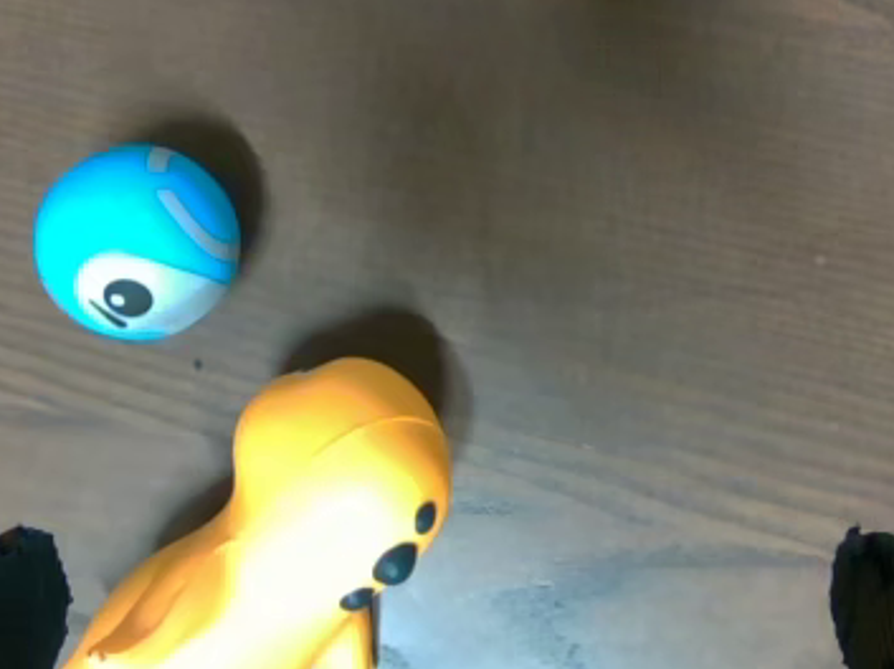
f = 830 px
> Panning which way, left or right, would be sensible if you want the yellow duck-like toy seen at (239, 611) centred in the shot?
left
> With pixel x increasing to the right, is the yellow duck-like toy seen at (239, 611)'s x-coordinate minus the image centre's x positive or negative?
negative
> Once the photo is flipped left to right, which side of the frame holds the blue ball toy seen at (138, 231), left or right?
right
